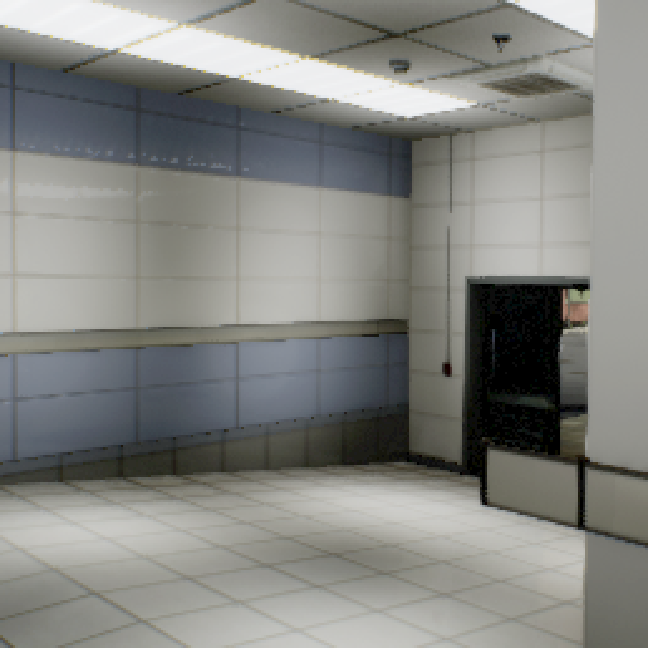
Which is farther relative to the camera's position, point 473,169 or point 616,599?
point 473,169

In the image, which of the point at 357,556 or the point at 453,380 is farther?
the point at 453,380

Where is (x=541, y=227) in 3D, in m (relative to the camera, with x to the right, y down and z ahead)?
(2.31, -1.02, 8.16)

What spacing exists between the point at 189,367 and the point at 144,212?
4.94 ft

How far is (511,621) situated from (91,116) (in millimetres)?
5516

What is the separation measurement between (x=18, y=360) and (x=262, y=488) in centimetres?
225

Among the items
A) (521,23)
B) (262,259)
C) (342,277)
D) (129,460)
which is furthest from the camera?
(342,277)

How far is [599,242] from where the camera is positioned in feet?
6.44

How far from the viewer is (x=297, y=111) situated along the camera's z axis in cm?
830

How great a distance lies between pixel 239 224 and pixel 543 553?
14.7ft

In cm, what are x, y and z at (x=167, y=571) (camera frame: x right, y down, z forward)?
(-82, 139, 489)

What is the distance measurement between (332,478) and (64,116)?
409cm

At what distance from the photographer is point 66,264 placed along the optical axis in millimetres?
7399

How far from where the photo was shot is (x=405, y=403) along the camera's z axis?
9.84m

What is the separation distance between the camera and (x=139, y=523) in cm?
603

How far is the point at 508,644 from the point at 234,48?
4526 mm

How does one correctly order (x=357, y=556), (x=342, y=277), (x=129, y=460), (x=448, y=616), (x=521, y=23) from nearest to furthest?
(x=448, y=616)
(x=521, y=23)
(x=357, y=556)
(x=129, y=460)
(x=342, y=277)

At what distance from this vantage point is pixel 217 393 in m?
8.30

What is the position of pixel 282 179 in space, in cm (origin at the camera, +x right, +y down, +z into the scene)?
(-35, -151, 862)

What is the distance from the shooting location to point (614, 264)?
1930 millimetres

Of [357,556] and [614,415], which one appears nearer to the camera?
[614,415]

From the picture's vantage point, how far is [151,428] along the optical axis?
792 cm

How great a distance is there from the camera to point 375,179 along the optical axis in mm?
9369
